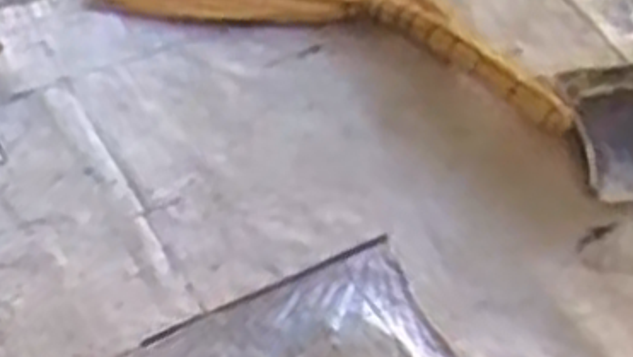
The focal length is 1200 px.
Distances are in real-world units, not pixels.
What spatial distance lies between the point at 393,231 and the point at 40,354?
480 millimetres

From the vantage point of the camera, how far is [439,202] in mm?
1615

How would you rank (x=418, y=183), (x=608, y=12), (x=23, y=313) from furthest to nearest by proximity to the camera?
(x=608, y=12), (x=418, y=183), (x=23, y=313)

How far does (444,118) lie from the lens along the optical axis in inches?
68.56

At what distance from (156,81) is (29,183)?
0.802ft

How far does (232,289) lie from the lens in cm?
153.1

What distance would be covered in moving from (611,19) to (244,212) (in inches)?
26.06

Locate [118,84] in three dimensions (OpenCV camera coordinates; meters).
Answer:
(-0.282, -0.134, 1.711)

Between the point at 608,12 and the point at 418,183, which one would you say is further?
the point at 608,12

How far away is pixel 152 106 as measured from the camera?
1.698 m

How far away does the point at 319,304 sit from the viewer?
1.472 metres

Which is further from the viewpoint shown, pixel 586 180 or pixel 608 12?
pixel 608 12

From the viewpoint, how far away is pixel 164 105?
1.706 meters

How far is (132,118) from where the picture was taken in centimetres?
168.2

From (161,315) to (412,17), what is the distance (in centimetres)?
57.3

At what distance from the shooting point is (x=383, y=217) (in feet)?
5.250

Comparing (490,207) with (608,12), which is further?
(608,12)

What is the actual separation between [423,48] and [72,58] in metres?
0.508

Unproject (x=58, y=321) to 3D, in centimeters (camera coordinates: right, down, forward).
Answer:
(-31.8, 17.7, 148.0)

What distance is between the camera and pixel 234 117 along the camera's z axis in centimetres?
169.0

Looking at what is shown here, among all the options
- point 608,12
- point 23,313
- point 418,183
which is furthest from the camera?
point 608,12

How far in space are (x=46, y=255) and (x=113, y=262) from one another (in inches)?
3.35

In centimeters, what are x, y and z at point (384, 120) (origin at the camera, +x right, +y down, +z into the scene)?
(9.9, -8.5, 175.9)
